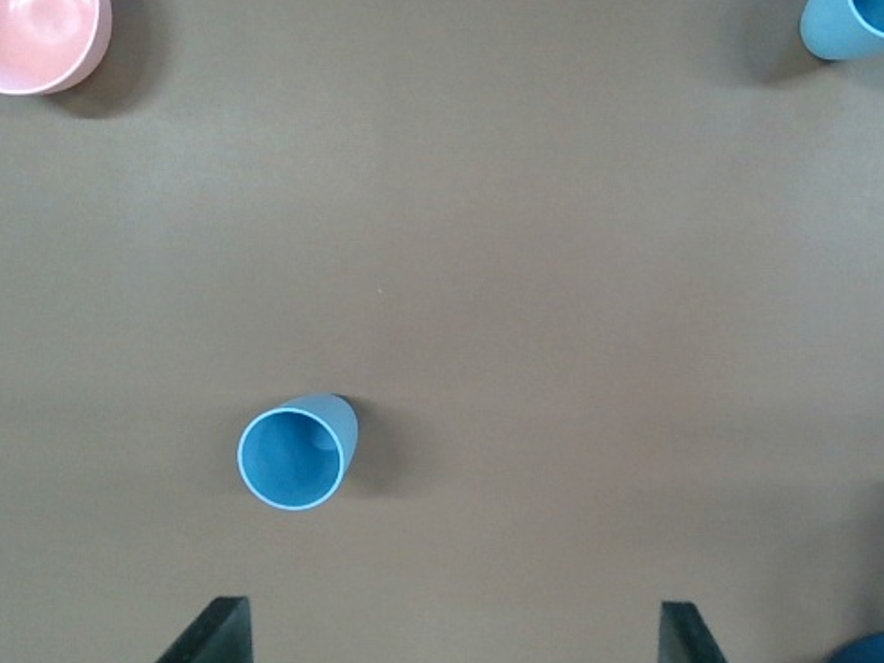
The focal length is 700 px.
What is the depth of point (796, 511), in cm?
63.2
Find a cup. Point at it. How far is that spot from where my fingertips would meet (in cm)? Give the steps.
Where the fingertips would meet: at (461, 618), depth ~ 16.4 cm
Cup: at (297, 448), depth ~ 58.6 cm
Ahead = object depth - fingertip depth = 58.6 - 16.4 = 42.2 cm
Right of the fingertips ~ -16.7 cm
Down from the fingertips ~ 1.0 cm
Straight-line distance = sqrt(ahead**2 + right**2 + down**2) = sqrt(42.2**2 + (-16.7)**2 + 1.0**2) = 45.4 cm
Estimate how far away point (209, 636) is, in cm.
13.0
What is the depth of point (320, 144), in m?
0.57
